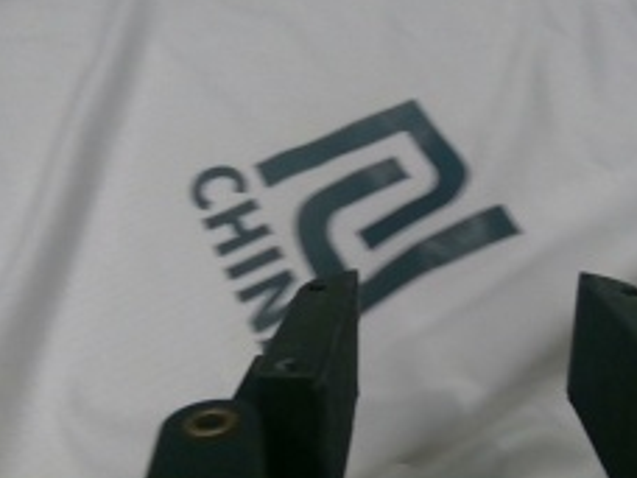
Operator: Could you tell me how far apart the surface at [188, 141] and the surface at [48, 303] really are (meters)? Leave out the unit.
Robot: 0.065
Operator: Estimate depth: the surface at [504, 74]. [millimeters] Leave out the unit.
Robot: 208
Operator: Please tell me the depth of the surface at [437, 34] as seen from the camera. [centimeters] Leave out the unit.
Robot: 22.1
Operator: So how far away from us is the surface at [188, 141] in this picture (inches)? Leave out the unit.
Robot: 8.1
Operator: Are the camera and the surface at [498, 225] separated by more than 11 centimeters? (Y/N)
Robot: Y
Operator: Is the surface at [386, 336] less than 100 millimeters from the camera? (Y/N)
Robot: N
